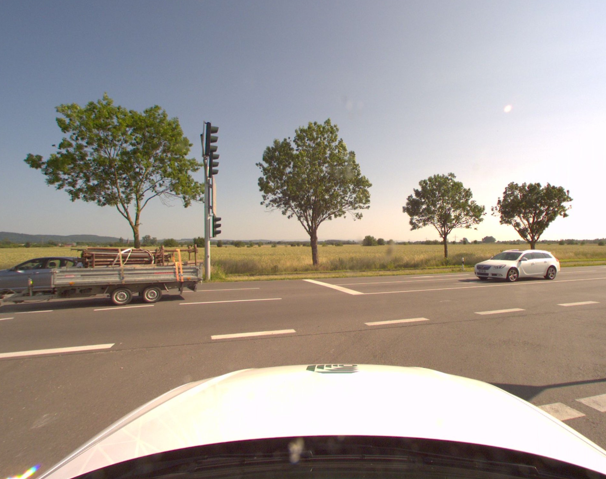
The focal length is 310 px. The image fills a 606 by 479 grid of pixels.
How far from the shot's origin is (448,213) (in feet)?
105

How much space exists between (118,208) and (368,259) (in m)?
23.0

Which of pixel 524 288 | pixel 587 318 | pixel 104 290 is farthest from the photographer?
pixel 524 288

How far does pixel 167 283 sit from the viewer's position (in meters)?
10.1

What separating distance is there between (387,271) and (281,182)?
11.5m

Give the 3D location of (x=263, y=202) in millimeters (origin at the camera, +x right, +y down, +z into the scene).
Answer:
(-3383, -3222, 28336)

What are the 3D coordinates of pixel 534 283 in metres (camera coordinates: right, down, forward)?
(10.26, 1.91, 12.94)

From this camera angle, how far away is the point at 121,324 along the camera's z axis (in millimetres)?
6755

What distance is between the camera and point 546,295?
960 centimetres

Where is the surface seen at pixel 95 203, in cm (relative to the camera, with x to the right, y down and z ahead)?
(-1629, -282, 2629)

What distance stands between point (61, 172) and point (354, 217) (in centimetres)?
2205

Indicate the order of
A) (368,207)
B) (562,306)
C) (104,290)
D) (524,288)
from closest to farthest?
(562,306)
(104,290)
(524,288)
(368,207)

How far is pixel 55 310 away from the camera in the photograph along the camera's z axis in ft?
28.4

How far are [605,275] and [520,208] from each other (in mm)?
22396

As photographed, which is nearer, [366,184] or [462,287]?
[462,287]

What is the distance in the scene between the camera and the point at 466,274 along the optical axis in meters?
18.7

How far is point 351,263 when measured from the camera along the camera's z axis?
29081 mm

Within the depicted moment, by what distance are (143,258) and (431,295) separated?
9187 mm

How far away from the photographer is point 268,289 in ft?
41.2

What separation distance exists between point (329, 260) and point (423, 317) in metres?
25.7

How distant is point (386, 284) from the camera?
45.2ft

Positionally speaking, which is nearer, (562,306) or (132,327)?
(132,327)
